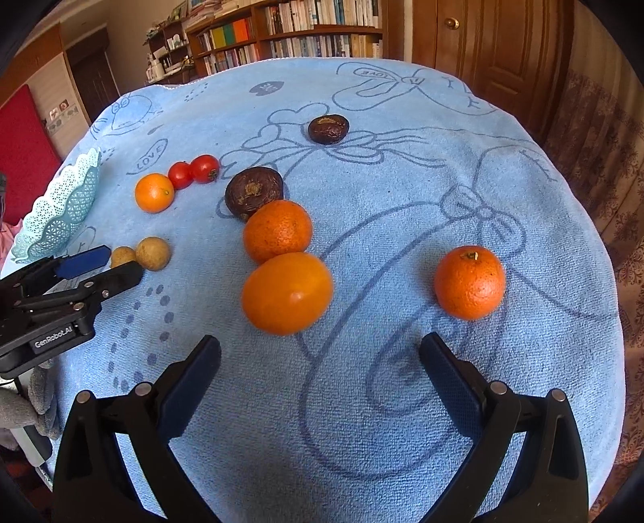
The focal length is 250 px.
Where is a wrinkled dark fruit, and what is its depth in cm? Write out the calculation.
Location: (254, 192)
Edge pixels: (226, 205), (280, 174)
Apparent size = sqrt((280 - 226)**2 + (205 - 174)**2) = 62 px
Actual size ~ 4.2 cm
Depth = focal length * actual size / apparent size = 250 * 4.2 / 62 = 16.9 cm
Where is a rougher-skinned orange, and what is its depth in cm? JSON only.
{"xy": [278, 231], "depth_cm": 12.4}
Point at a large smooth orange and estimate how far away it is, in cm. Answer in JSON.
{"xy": [287, 293], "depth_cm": 10.4}
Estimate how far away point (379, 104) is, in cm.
26.4
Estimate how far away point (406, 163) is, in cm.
19.2
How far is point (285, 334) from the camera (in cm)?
11.4
